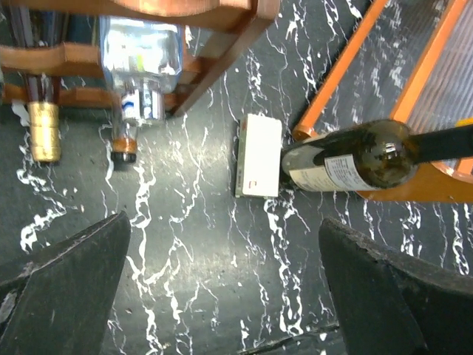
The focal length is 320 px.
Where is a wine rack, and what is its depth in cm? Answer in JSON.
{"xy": [238, 18], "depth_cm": 20.9}
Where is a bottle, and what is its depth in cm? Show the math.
Pixel: (364, 157)
Endpoints: (394, 120), (400, 183)
Size in the image = sqrt((400 - 394)**2 + (183 - 120)**2) = 63 px
Real size ~ 6.3 cm
Depth = focal length * real size / size in the image = 320 * 6.3 / 63 = 32.0 cm
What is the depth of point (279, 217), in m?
0.494
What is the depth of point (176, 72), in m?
0.250
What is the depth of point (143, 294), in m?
0.418
